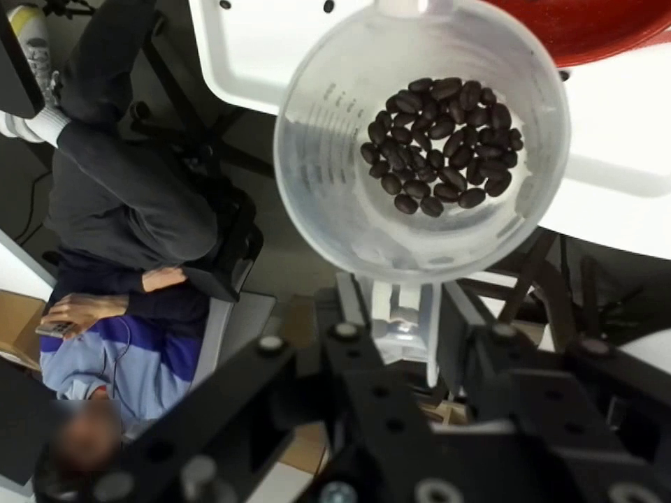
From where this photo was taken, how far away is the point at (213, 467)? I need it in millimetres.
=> 87
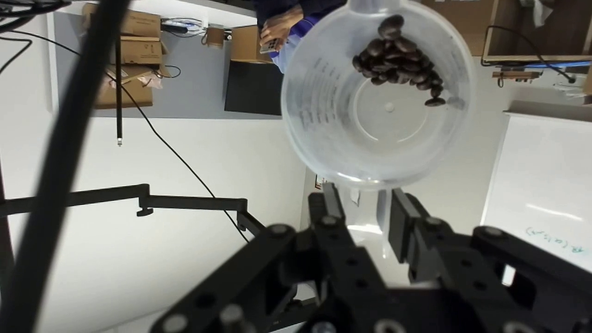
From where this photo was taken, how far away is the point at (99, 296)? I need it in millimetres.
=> 2286
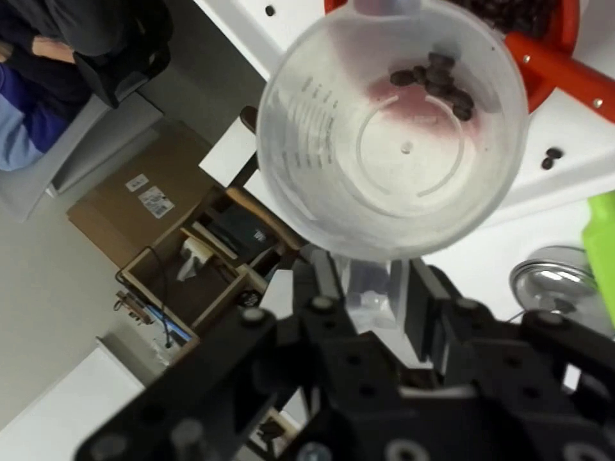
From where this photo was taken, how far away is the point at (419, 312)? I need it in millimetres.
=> 145
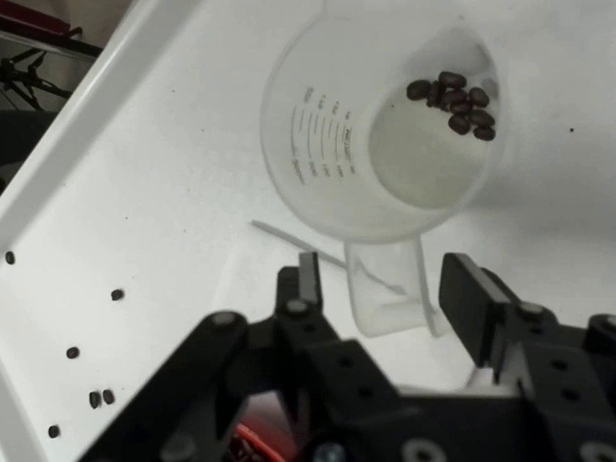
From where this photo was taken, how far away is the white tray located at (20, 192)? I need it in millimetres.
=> 345
